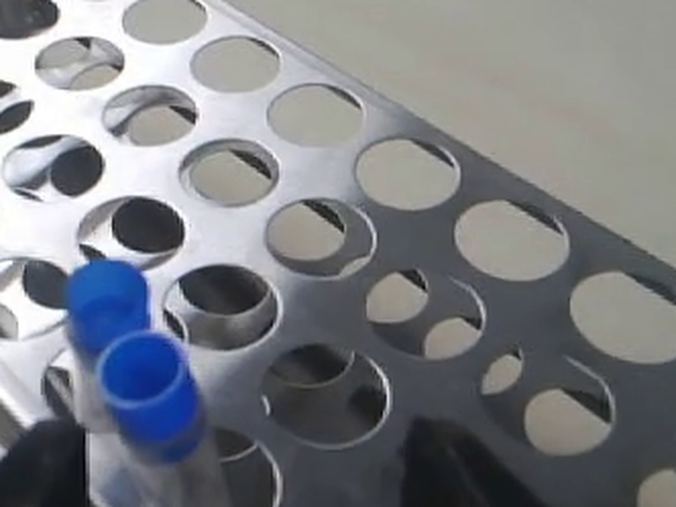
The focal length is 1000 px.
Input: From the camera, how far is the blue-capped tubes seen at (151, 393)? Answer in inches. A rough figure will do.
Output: 5 inches.
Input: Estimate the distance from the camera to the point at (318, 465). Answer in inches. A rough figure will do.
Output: 6 inches.
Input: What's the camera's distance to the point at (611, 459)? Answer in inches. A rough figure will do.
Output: 6 inches.
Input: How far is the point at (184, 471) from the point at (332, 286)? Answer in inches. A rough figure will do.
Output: 2 inches.
